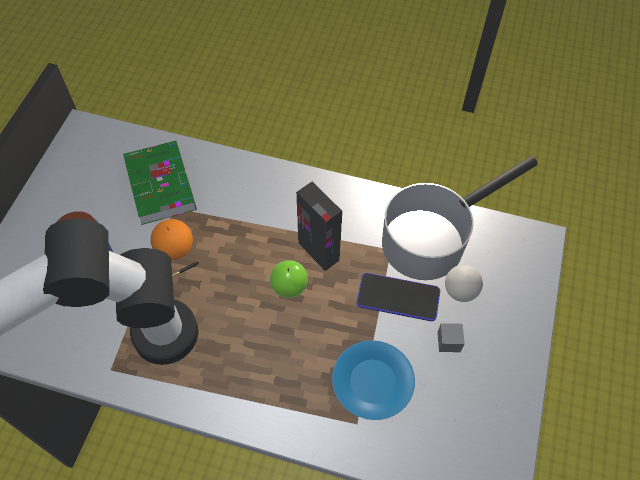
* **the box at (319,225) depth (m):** 1.25
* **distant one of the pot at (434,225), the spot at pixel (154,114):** spot at pixel (154,114)
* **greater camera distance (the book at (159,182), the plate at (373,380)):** book
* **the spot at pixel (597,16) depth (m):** 3.11
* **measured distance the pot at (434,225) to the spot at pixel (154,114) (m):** 1.71
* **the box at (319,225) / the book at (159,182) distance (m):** 0.40
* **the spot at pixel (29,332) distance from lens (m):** 1.30
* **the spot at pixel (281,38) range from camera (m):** 3.03
